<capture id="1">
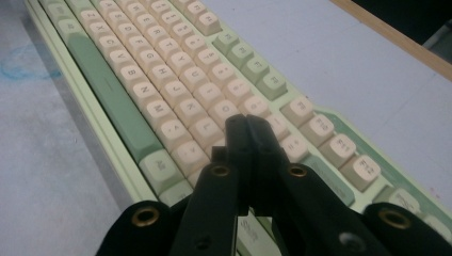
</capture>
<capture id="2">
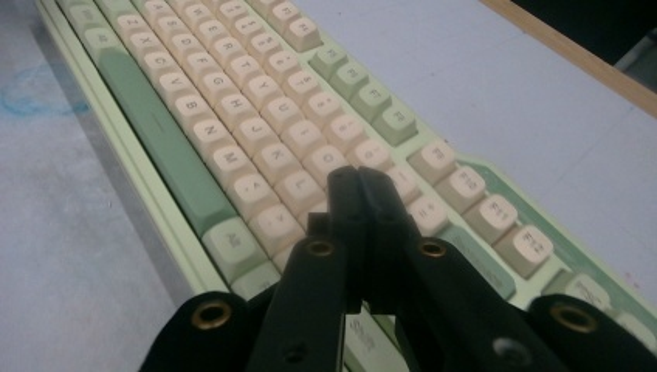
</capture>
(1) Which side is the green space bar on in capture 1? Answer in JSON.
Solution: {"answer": "left"}
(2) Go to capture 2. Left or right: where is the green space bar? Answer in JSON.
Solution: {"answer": "left"}
